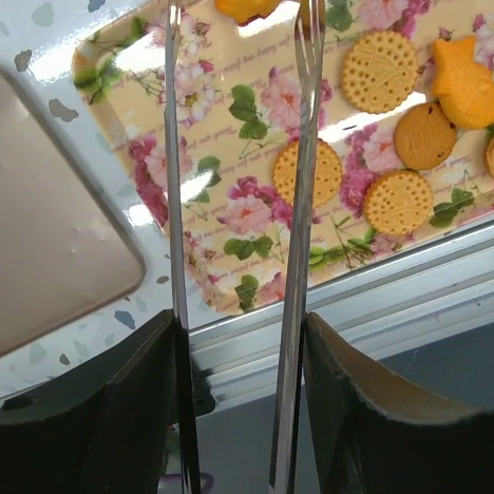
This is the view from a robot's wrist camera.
Prompt: If the robot picked up the orange fish-shaped cookie at (468, 93), which horizontal direction would it need to carry it to reach the floral tray at (238, 88)?
Response: left

Prompt: Is the width of the orange fish-shaped cookie at (468, 93) greater than 1.6 centimeters? True or false?
Response: true

